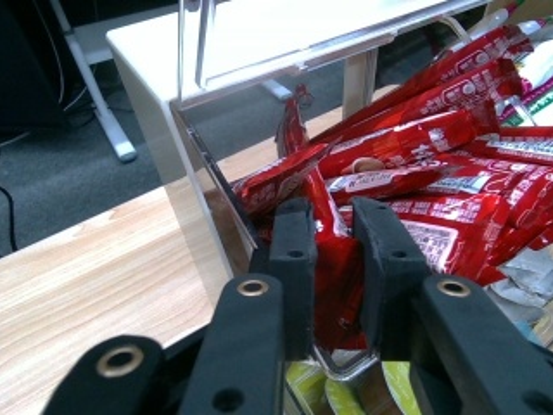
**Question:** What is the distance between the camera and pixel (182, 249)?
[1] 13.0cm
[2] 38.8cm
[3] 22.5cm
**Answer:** 2

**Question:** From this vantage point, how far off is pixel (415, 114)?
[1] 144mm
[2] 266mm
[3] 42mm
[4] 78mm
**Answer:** 1

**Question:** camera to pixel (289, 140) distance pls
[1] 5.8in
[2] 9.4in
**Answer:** 1

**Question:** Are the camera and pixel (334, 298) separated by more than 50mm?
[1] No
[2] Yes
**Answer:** 2

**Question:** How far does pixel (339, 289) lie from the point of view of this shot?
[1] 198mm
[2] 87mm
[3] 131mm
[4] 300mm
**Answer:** 2

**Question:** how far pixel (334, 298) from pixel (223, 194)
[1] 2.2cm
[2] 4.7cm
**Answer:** 2

